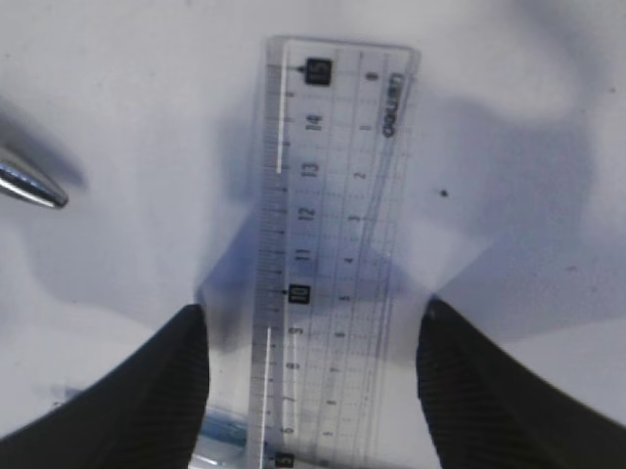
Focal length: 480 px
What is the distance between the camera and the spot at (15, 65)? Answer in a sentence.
From where the picture was taken, the spot at (15, 65) is about 98 mm away.
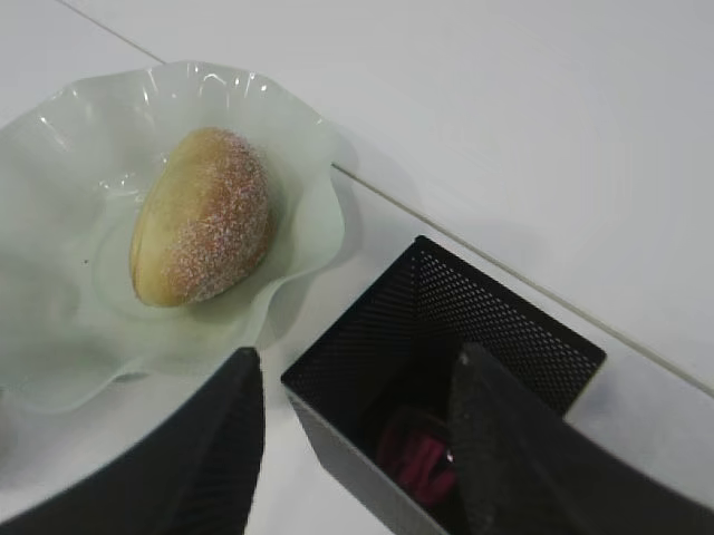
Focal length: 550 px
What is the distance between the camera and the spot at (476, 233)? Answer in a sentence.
From where the picture was taken, the spot at (476, 233) is about 326 mm away.
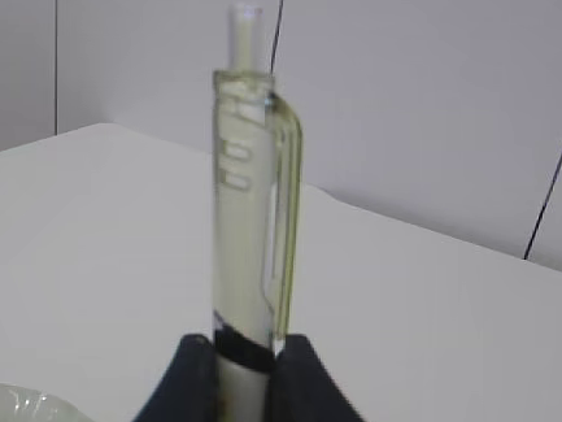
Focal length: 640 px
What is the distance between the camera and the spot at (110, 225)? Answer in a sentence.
From where the picture was taken, the spot at (110, 225) is about 749 mm away.
